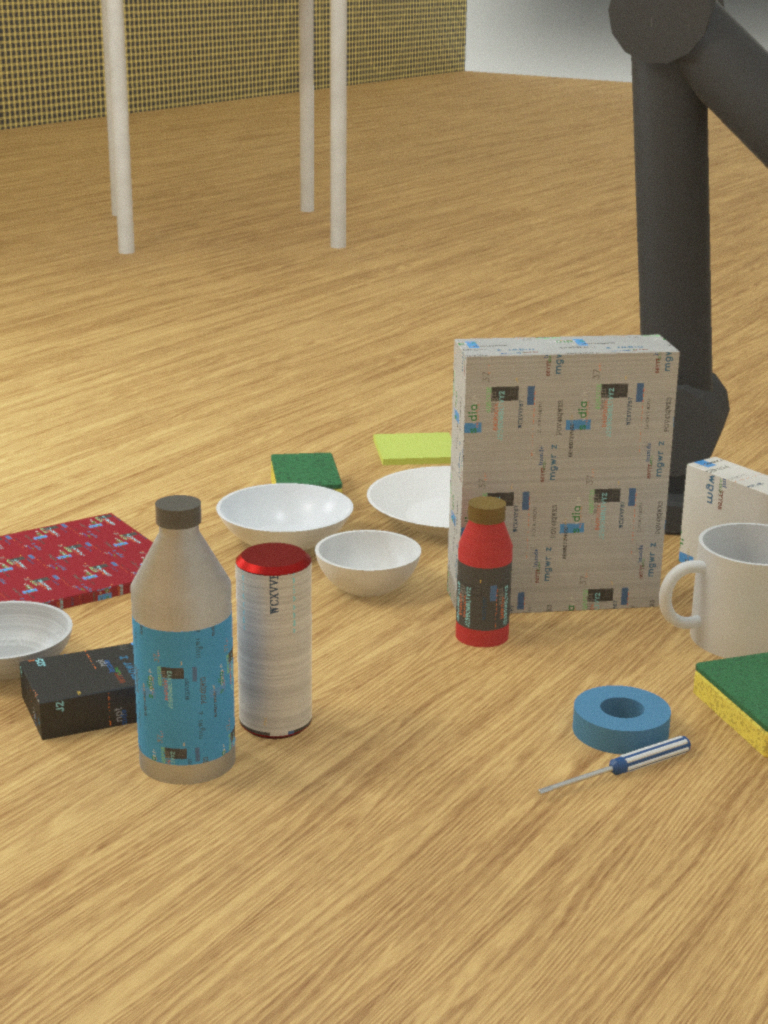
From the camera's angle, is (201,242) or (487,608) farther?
(201,242)

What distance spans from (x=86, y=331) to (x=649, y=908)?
148.4 centimetres

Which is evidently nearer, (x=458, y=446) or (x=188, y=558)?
(x=188, y=558)

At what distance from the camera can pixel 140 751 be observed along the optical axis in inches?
41.43

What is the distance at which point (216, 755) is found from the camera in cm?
104.2

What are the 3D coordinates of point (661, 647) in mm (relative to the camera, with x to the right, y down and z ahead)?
(226, 110, 1247)

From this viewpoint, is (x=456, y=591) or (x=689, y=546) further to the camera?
(x=689, y=546)

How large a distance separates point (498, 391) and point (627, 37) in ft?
1.178

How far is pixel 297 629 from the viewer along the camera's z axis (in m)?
1.071

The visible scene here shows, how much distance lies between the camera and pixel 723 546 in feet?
4.199

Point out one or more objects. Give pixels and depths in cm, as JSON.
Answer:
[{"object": "box", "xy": [567, 463], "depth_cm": 126.2}, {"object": "screwdriver", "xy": [632, 761], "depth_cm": 105.7}]

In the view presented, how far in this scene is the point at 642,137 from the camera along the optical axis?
54.66 inches

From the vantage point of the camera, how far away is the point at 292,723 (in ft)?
3.589

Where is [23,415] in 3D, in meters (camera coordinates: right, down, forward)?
(-0.426, -0.114, 1.811)

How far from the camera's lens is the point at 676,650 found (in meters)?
1.243

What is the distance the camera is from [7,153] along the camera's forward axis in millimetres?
3851

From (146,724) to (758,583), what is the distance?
0.491m

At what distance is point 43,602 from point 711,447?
62.9cm
